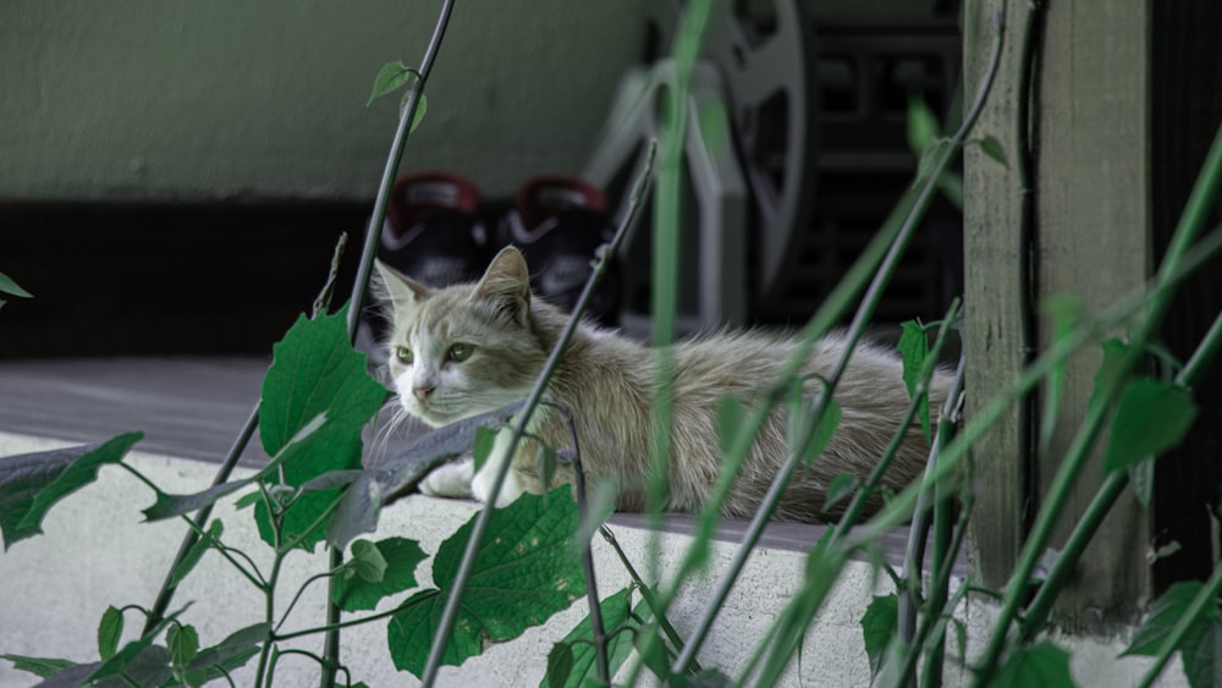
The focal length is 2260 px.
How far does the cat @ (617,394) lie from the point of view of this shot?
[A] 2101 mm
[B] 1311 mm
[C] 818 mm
B
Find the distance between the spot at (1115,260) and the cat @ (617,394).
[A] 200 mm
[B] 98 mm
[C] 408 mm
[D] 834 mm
C
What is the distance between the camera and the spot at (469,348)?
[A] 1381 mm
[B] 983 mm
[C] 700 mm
A
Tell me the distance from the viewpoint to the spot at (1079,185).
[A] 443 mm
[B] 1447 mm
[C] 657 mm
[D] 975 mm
D
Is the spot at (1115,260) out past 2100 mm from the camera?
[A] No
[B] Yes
A
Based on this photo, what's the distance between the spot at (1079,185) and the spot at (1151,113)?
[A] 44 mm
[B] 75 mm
A
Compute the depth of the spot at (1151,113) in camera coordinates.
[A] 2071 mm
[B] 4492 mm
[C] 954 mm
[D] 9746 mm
C
